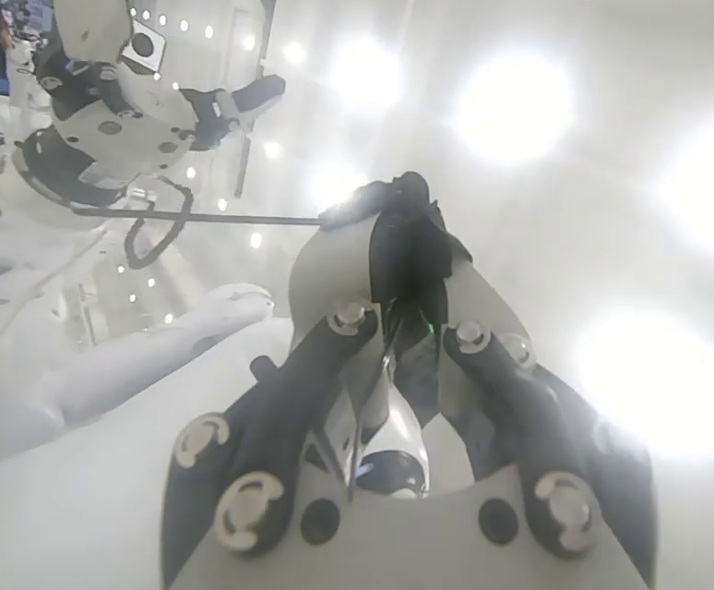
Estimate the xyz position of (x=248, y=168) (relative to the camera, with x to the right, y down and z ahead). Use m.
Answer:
(-1.517, -1.882, 6.048)

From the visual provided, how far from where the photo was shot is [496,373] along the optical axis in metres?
0.091

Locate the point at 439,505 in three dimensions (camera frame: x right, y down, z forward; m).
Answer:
(0.015, 0.033, 0.073)

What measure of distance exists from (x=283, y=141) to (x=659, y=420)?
4.984 meters

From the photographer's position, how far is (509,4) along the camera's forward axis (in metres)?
2.456

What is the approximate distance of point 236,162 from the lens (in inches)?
240.80

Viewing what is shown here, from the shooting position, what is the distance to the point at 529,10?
7.735 feet

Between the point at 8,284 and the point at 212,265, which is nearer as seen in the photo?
the point at 8,284

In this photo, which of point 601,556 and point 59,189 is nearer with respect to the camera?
point 601,556

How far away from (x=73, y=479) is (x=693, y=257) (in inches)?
98.16

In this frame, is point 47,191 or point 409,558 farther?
point 47,191

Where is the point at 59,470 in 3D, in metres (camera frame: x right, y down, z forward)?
(-0.225, 0.129, 0.390)

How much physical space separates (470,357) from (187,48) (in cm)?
783.9

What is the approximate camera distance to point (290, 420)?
8.5 cm

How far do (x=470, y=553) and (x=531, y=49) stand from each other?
10.098 feet

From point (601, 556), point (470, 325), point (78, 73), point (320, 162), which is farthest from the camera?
point (320, 162)

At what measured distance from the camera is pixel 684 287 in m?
1.939

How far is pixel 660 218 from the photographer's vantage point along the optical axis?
6.403 feet

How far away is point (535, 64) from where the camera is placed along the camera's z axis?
2329 millimetres

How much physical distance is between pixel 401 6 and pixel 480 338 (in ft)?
13.376

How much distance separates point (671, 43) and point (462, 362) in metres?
2.738

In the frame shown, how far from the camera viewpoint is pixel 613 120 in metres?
2.072

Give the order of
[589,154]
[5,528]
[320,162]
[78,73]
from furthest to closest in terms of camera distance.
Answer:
[320,162], [589,154], [5,528], [78,73]
